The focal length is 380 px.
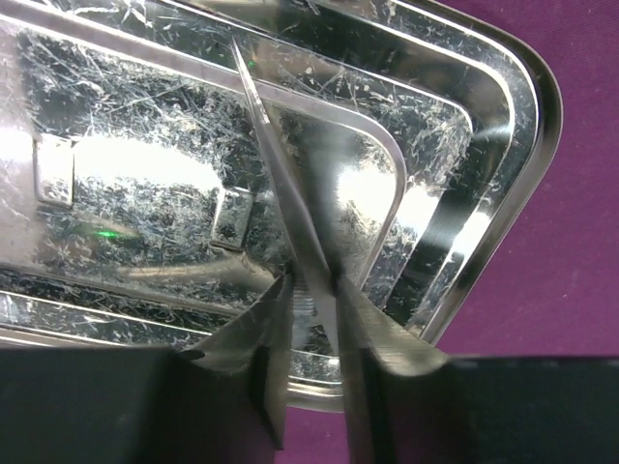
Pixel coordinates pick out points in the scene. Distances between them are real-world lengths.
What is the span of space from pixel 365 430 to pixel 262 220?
8.2 cm

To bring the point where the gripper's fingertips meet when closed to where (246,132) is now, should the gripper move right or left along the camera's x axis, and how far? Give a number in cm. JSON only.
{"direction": "left", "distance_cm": 2.1}

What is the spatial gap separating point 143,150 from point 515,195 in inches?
5.07

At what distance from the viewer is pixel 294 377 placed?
17.7 centimetres

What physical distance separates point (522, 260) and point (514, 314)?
2.9 cm

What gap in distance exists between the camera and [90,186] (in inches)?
5.05

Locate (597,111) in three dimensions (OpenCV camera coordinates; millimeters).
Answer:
(92, -42, 124)

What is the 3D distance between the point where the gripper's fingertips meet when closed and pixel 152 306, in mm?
67

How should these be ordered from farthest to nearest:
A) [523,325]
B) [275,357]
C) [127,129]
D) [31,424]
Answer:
[523,325] → [127,129] → [275,357] → [31,424]

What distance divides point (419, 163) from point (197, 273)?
9.2 centimetres

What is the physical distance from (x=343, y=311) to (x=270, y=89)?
72mm

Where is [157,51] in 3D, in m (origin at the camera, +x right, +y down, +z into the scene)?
(-0.047, -0.054, 0.109)

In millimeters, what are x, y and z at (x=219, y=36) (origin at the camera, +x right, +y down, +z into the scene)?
(-28, -58, 108)

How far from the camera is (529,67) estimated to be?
0.11m

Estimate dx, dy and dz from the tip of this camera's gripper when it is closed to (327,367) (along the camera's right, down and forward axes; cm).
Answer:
(0.6, 4.2, 2.7)

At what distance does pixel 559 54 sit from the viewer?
0.376 ft

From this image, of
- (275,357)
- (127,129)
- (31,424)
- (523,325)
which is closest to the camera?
(31,424)

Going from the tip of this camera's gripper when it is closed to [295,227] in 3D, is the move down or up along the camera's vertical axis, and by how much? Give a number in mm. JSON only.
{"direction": "up", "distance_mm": 22}

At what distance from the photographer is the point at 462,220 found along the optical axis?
141 mm

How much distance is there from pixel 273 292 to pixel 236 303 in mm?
41

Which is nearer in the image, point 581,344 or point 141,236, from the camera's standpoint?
point 141,236

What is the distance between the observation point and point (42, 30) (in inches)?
4.16

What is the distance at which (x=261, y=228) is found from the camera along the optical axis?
0.14 meters

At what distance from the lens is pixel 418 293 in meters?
0.16

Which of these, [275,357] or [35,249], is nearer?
[275,357]

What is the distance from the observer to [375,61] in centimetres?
11.3
